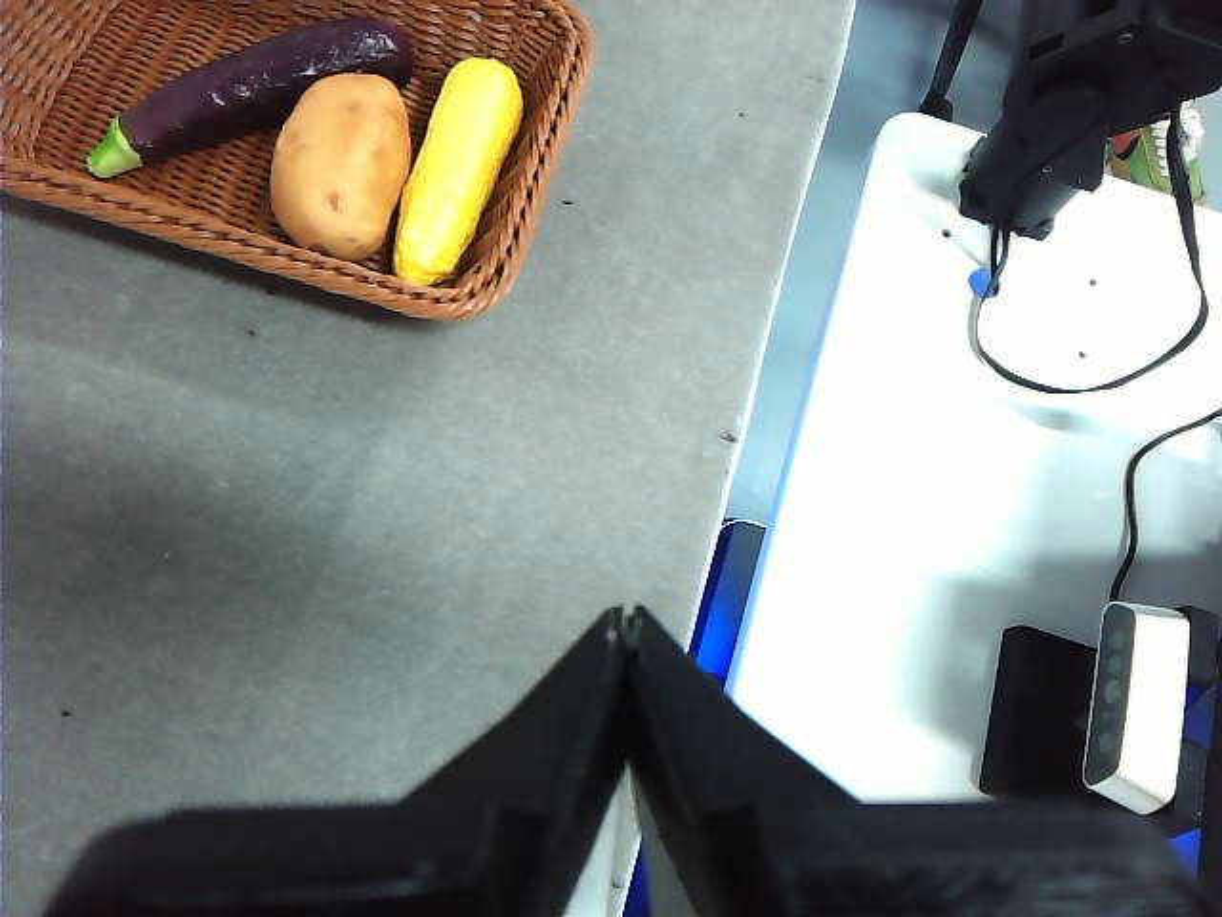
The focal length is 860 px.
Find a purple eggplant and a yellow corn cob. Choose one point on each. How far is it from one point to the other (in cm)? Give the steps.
Purple eggplant: pixel (251, 86), depth: about 43.0 cm
Yellow corn cob: pixel (461, 161), depth: about 42.0 cm
Offset across the image: about 11.3 cm
Depth offset = 43.0 - 42.0 = 1.0 cm
Total distance = sqrt(offset across the image^2 + depth offset^2) = sqrt(11.3^2 + 1.0^2) = 11.3 cm
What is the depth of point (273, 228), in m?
0.44
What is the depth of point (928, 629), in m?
0.47
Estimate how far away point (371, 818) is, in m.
0.06
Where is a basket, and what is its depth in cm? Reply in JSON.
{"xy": [518, 213], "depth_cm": 40.8}
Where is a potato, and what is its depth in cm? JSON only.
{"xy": [340, 167], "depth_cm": 40.3}
